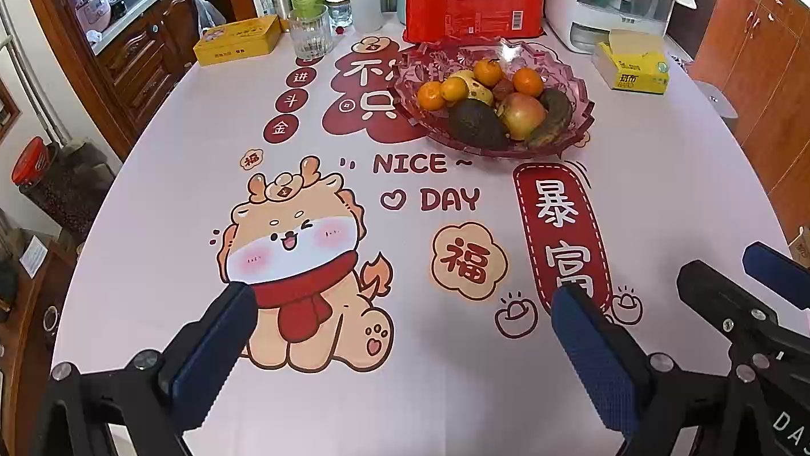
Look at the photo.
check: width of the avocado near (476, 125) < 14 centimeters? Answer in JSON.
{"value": true}
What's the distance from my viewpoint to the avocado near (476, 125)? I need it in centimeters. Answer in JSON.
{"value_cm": 41}
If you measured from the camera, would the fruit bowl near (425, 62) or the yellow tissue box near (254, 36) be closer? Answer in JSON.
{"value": "fruit bowl"}
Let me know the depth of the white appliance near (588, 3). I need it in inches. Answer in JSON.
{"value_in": 21}
